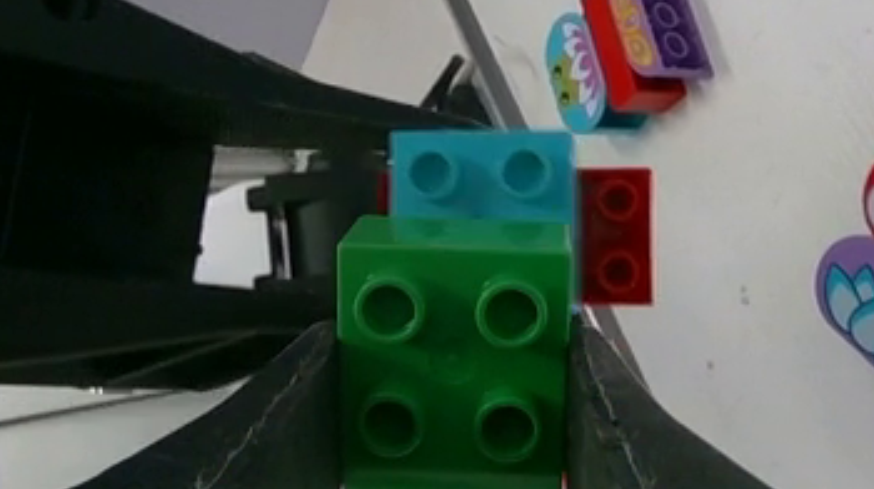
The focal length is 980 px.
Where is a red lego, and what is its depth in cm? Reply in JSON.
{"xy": [630, 93], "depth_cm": 45.5}
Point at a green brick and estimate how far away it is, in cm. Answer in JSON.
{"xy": [453, 305], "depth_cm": 13.3}
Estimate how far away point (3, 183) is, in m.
0.187
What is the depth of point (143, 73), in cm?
17.4
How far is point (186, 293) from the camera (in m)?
0.174
